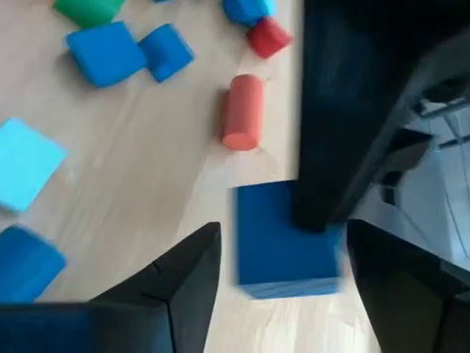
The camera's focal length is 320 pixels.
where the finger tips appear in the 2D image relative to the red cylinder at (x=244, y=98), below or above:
Below.
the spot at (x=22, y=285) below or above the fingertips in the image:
Below.
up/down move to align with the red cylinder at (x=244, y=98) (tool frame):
Up 2.4 cm.
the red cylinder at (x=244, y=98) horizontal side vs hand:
Left.
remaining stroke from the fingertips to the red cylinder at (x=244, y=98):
17.7 cm.
